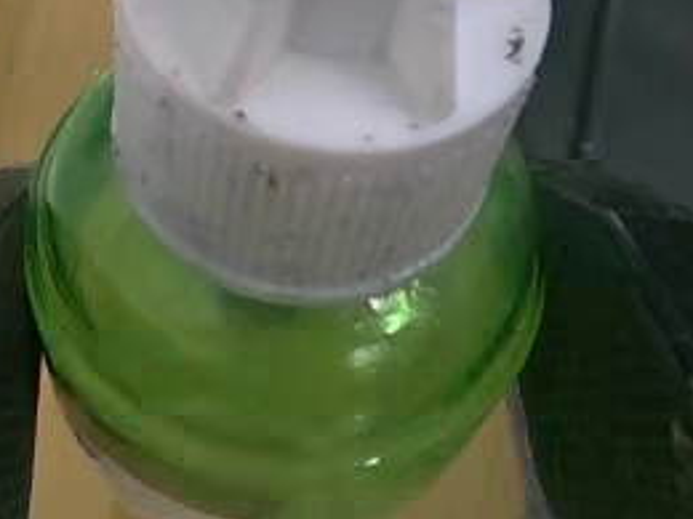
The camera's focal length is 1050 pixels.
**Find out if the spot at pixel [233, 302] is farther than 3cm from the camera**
Yes.

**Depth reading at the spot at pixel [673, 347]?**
About 7.0cm.

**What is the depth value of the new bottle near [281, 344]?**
About 7.1cm.

